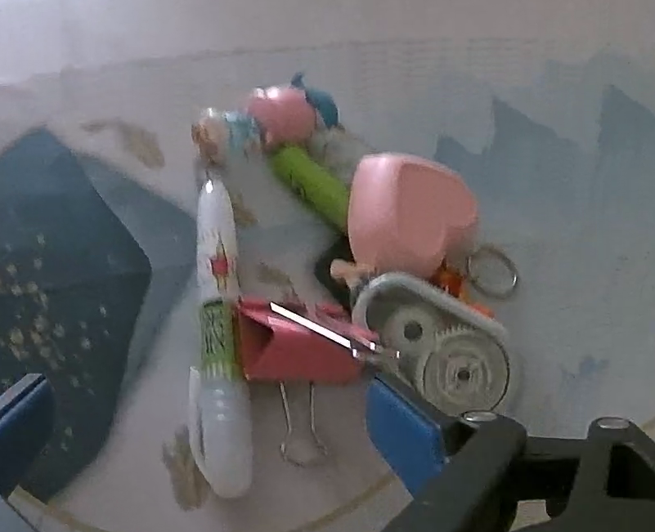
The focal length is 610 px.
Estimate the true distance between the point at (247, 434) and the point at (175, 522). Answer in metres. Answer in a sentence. I get 0.044 meters.
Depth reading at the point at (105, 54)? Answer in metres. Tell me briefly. 0.342 meters, roughly.
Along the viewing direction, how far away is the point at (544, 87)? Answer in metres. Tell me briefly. About 0.426 meters from the camera.
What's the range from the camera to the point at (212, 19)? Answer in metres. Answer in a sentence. I'd say 0.383 meters.
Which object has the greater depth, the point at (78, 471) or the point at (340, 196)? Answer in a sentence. The point at (340, 196) is further away.
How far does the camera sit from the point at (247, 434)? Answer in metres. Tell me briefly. Estimated at 0.224 meters.
